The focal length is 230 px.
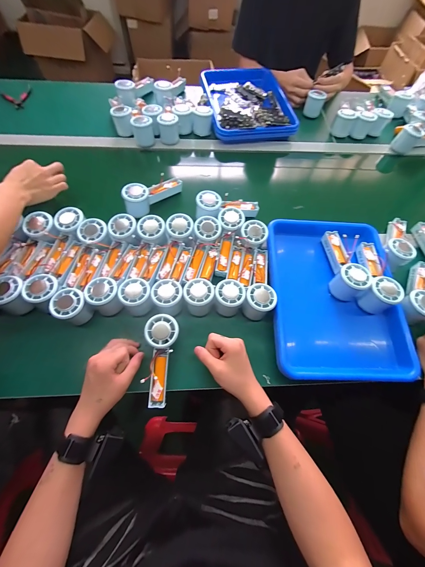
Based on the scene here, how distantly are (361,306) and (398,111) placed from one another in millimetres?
799

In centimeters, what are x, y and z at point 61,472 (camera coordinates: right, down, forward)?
(-21.4, 26.7, 32.8)

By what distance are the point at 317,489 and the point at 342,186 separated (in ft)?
3.632

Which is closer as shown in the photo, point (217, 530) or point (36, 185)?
point (217, 530)

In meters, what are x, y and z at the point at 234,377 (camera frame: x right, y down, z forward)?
(0.035, 0.151, 0.375)

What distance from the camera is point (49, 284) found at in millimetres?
419

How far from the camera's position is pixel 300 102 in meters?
0.786

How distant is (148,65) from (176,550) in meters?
2.313

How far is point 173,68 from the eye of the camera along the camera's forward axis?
5.335 feet

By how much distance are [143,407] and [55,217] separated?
34.01 inches

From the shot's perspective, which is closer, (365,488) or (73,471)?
(73,471)

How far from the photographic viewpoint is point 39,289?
41.9 cm

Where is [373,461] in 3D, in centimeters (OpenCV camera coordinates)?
(38.9, 43.0, 56.0)

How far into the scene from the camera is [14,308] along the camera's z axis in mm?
427

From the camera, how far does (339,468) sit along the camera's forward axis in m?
0.618

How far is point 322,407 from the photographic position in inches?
27.25

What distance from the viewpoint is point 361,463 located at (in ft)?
1.903

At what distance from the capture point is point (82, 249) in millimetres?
481

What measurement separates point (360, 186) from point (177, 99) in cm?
81.6

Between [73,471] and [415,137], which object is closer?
[73,471]

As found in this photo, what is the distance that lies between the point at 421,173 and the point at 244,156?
66.2cm

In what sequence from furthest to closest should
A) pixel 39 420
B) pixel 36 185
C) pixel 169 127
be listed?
pixel 169 127 → pixel 39 420 → pixel 36 185

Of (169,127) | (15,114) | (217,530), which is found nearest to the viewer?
(217,530)
